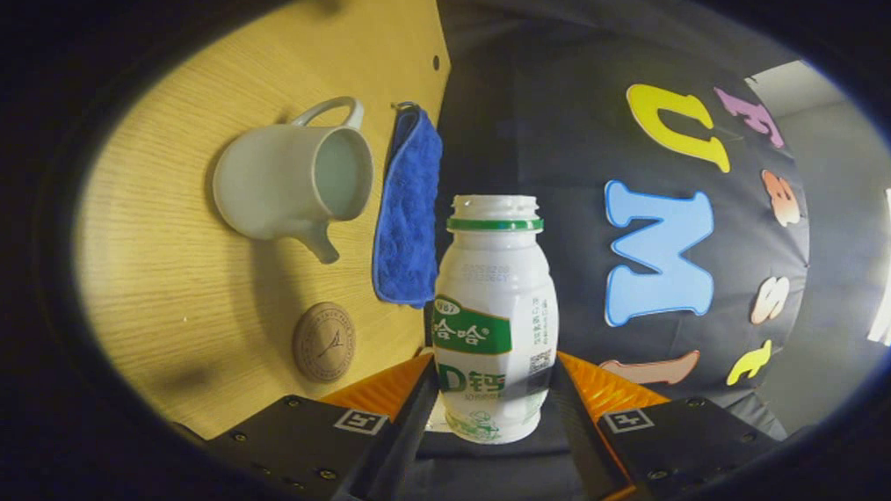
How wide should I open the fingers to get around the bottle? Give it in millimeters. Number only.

54

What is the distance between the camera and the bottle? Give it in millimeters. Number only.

106

